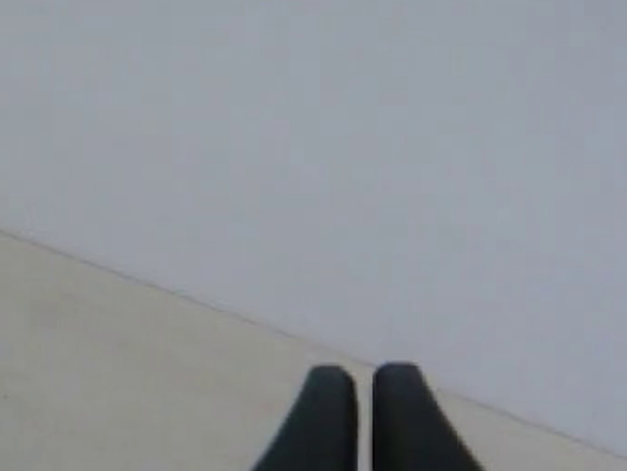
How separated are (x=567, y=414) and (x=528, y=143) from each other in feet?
0.795

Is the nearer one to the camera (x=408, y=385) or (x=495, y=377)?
(x=408, y=385)

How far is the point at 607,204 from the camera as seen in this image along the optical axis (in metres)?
0.628

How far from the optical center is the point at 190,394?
787 millimetres

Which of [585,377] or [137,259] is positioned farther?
[137,259]

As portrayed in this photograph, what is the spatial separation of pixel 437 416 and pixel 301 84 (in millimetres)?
600

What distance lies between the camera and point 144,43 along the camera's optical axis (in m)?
0.723

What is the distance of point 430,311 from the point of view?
743 mm

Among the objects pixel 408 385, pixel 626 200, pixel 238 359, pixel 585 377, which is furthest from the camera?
pixel 238 359

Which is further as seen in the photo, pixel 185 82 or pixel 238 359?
pixel 238 359

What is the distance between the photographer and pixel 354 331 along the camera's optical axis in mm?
788

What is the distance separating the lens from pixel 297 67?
0.677m

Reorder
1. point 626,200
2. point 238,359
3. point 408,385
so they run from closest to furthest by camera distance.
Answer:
point 408,385 → point 626,200 → point 238,359

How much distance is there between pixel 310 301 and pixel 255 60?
22.1cm

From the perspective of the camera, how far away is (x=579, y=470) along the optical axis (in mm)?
748

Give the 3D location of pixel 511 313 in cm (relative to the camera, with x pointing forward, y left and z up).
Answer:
(70.9, -15.6, -6.1)

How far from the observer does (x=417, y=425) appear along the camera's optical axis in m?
0.098

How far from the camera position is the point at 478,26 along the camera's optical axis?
1.981ft

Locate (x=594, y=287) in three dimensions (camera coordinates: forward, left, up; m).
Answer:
(0.666, -0.209, -0.038)

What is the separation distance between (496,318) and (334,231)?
0.485 ft

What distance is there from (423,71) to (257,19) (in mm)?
132

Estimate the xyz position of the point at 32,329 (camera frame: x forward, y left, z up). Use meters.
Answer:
(0.845, 0.251, -0.083)

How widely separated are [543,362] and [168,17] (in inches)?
15.72
